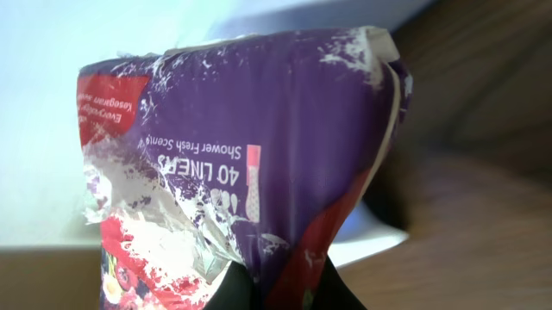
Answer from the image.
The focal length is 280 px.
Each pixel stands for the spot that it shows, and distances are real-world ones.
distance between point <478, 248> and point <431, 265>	0.030 meters
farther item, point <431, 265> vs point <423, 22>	point <423, 22>
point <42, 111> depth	0.276 meters
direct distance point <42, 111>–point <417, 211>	0.350 meters
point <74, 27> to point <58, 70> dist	0.053 meters
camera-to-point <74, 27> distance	0.198 meters
